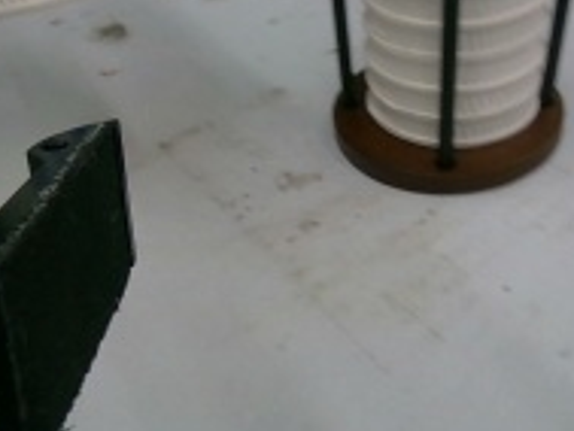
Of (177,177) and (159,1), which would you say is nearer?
(177,177)

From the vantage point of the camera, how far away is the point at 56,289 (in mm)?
84

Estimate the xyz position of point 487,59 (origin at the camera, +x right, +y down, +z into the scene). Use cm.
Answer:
(7.8, -6.1, 25.2)

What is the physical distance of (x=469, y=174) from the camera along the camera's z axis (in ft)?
0.89

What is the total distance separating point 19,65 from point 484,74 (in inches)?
11.70

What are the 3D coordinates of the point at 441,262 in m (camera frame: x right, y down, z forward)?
(0.059, 0.018, 0.251)

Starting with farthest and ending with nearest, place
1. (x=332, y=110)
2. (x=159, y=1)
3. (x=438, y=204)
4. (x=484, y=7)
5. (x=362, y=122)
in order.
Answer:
(x=159, y=1) → (x=332, y=110) → (x=362, y=122) → (x=438, y=204) → (x=484, y=7)

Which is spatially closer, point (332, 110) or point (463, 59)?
point (463, 59)

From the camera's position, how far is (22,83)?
400mm

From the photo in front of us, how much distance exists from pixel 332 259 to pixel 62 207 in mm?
180

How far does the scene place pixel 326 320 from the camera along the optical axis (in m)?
0.24

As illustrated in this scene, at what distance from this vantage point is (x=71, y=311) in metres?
0.09

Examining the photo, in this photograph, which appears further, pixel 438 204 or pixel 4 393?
pixel 438 204

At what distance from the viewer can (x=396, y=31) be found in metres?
0.26

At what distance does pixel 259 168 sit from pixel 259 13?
0.537ft

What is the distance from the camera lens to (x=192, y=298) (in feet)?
0.83

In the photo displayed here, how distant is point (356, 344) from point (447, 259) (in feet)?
0.17

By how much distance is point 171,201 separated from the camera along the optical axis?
11.77 inches

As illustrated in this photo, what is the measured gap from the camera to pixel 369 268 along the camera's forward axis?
0.831 feet

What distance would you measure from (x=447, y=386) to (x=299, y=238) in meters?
0.09

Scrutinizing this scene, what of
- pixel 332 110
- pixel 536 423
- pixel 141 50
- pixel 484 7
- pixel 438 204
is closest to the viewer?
pixel 536 423

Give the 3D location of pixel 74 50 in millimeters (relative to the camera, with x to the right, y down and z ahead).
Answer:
(-136, -107, 426)

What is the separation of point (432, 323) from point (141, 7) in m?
0.33
